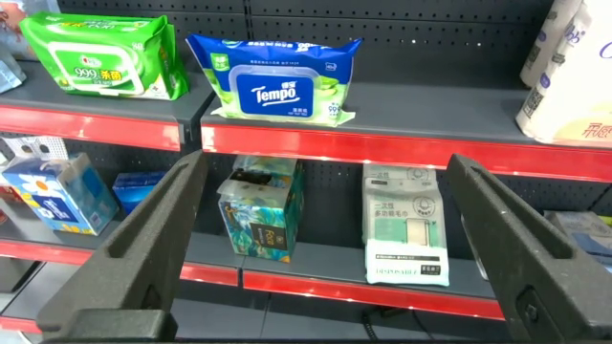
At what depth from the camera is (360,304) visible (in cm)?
98.8

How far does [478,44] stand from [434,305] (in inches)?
20.81

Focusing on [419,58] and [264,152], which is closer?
[264,152]

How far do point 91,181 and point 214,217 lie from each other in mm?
287

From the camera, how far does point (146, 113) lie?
438 millimetres

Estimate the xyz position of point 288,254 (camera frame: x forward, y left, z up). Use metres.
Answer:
(0.681, 0.044, -0.165)

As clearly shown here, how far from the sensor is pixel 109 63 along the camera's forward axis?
0.422m

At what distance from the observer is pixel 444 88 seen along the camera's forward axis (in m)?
0.507

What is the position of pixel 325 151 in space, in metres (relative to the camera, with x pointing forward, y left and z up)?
(0.424, -0.022, 0.035)

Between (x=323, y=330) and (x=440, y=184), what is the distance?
1.772 feet

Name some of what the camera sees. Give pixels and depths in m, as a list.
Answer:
- teal box (260, 206): 0.588 m
- white pouch (404, 225): 0.687 m

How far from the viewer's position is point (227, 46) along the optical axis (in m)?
0.365

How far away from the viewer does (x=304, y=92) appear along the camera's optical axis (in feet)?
1.269

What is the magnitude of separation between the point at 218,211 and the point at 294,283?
27.5 cm

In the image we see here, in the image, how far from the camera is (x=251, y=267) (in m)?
0.691

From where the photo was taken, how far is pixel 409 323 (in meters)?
0.957

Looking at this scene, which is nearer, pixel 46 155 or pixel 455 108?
pixel 455 108

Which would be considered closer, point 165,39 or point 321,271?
point 165,39
